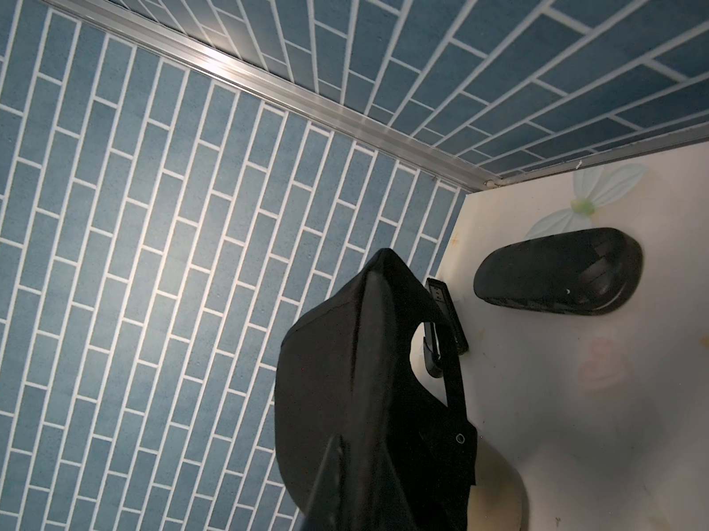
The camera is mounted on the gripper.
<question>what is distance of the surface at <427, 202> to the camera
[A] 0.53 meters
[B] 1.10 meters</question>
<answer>A</answer>
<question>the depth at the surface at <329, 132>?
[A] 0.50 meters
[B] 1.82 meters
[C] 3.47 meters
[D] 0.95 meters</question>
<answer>A</answer>
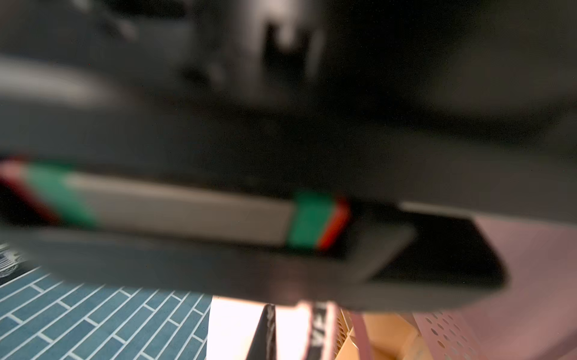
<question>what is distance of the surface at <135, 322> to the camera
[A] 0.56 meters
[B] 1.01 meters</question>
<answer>A</answer>
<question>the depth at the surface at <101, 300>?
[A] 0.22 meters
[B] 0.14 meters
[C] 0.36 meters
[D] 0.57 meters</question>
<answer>D</answer>
